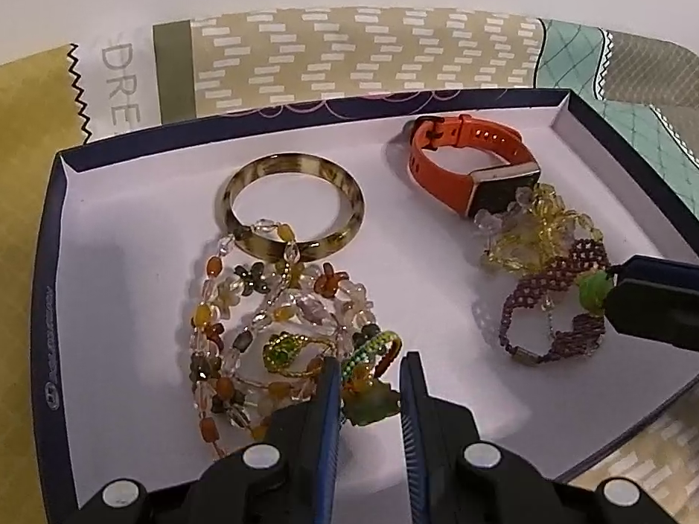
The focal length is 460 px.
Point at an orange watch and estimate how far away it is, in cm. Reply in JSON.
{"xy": [490, 188], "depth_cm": 20.0}
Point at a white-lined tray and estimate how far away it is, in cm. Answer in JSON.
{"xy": [131, 228], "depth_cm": 17.9}
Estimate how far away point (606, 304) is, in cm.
13.8
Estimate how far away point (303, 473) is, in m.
0.078
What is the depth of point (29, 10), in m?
0.183
